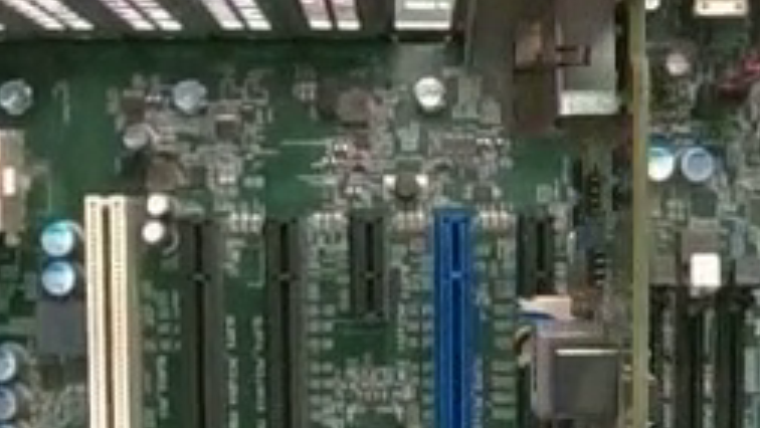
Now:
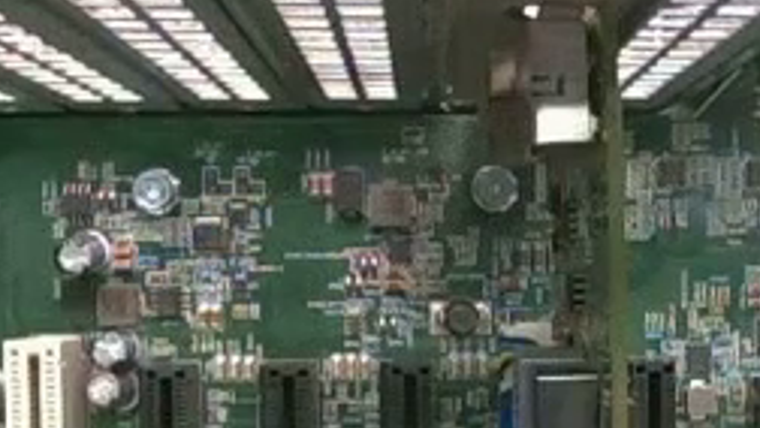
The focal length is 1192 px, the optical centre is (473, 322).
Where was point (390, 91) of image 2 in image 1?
[355, 24]
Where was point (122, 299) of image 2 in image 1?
[164, 173]
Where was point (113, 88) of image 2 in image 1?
[166, 19]
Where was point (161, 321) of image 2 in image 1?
[192, 189]
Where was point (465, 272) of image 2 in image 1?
[409, 155]
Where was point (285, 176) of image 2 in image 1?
[281, 85]
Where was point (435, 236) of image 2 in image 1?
[388, 129]
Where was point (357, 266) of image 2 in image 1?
[332, 150]
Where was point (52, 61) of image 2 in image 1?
out of view
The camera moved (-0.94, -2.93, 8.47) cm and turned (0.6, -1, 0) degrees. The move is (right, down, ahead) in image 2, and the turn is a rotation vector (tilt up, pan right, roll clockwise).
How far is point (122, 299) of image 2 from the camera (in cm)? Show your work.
In image 1: (164, 173)
Lens distortion: small
Without the rotation = (164, 173) rotated by (-0.6, 1, 0) degrees = (186, 186)
Parallax in y = 186 - 299 = -113 px
Pixels from centre = 186 - 322 = -136 px
Depth = (focal length * move down - pixels from centre * move ahead) / parallax = (1192 * (-2.93) - (-136) * 8.47) / (-113) = (-3492.56 - (-1151.92)) / (-113) = -2340.64 / (-113) = 20.7 cm
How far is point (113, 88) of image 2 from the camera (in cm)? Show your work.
In image 1: (166, 19)
Lens distortion: small
Without the rotation = (166, 19) rotated by (-0.6, 1, 0) degrees = (189, 34)
Parallax in x = 189 - 113 = 76 px
Pixels from centre = 189 - 473 = -284 px
Depth = (focal length * move right - pixels from centre * move ahead) / parallax = (1192 * (-0.94) - (-284) * 8.47) / 76 = (-1120.48 - (-2405.48)) / 76 = 1285 / 76 = 16.9 cm
